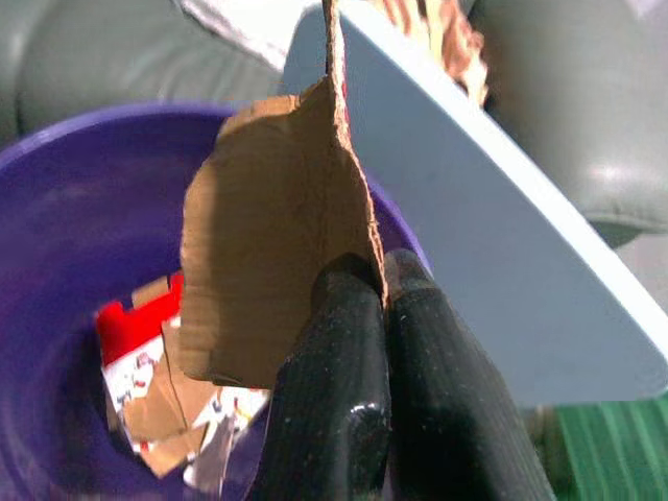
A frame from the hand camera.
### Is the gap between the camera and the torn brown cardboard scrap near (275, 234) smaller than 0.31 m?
yes

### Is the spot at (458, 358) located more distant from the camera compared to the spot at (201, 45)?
no

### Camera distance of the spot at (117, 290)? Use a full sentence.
Relative to the camera, the spot at (117, 290) sits at a depth of 0.389 m.

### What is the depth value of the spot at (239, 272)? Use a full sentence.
The camera depth at the spot at (239, 272) is 0.142 m.

